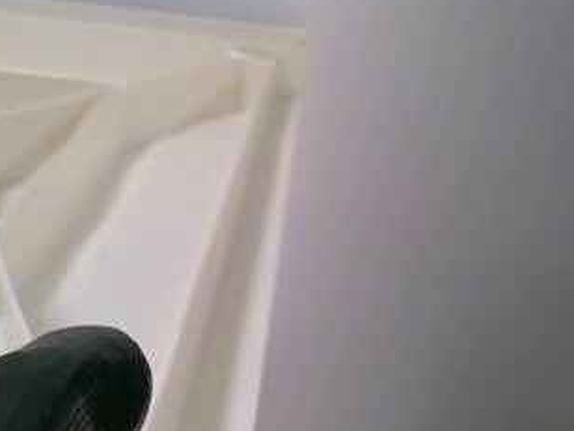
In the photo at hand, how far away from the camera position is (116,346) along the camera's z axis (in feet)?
0.28

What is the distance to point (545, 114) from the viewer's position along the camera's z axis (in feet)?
0.14

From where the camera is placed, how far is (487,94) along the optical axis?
4.4 centimetres

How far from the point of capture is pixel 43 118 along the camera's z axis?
29.8cm

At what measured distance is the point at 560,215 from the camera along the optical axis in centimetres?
4.1

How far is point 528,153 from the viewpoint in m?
0.04

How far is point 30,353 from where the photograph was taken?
80 mm

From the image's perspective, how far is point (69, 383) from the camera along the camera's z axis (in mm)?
73

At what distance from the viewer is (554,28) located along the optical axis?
0.133 feet
